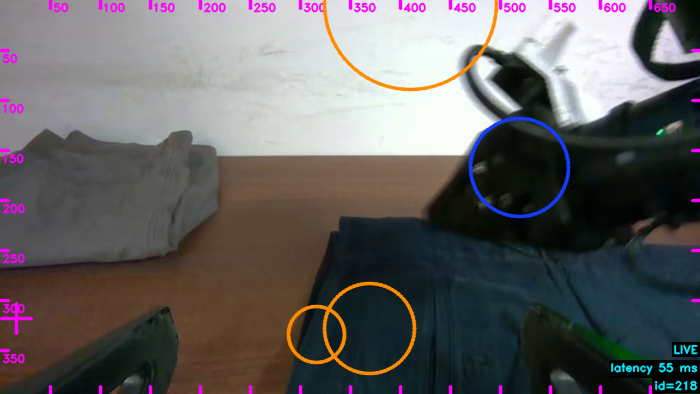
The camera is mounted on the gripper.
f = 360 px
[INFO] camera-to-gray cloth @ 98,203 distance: 416 mm
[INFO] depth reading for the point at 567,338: 75 mm
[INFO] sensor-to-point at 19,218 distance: 380 mm
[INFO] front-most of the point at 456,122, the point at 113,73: the point at 113,73
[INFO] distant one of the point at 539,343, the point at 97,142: the point at 97,142
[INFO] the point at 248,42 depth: 529 mm
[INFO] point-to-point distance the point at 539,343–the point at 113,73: 638 mm
